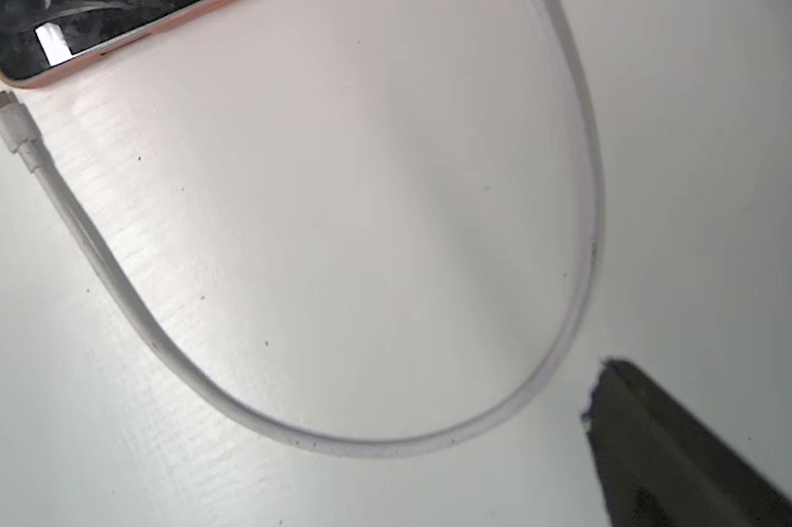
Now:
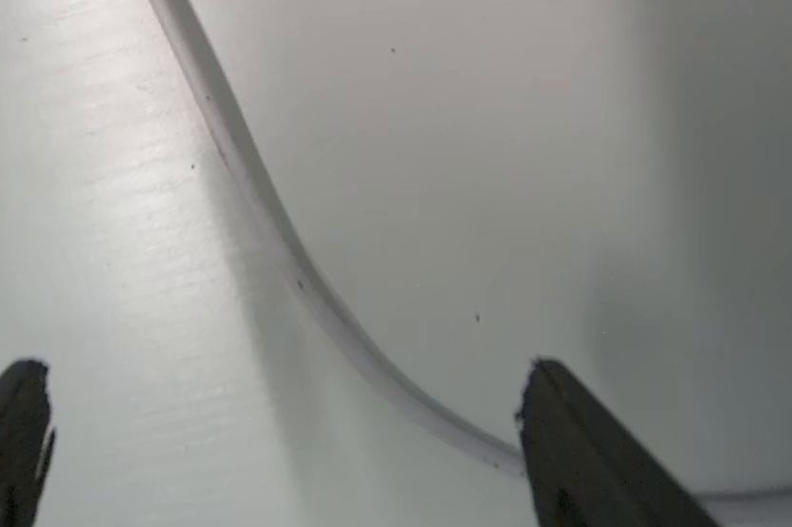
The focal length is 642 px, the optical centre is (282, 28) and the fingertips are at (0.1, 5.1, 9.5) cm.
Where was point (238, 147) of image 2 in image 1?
[108, 269]
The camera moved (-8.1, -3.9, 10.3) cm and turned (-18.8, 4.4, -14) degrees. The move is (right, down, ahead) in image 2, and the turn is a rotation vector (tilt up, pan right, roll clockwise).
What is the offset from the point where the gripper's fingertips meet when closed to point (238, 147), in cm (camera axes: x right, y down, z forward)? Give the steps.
Match in image 1: (108, 269)
Lens distortion: small
Without the rotation = (108, 269) rotated by (18.8, -4.4, 14) degrees = (38, 0)
Disparity in x = 38 − 238 = -200 px
Pixels from centre = 38 − 282 = -244 px
Depth = (focal length × move right − pixels from centre × move ahead) / disparity = (642 × (-8.1) − (-244) × 10.3) / (-200) = (-5200.2 − (-2513.2)) / (-200) = -2687 / (-200) = 13.4 cm
Right of the camera ≈ -0.9 cm
Down from the camera ≈ 2.3 cm
Offset = (right, down, depth) − fingertips = (-0.9, 2.3, 13.4) − (0.1, 5.1, 9.5) = (-1.0, -2.8, 3.9) cm
Would the fingertips close on that exact spot? no
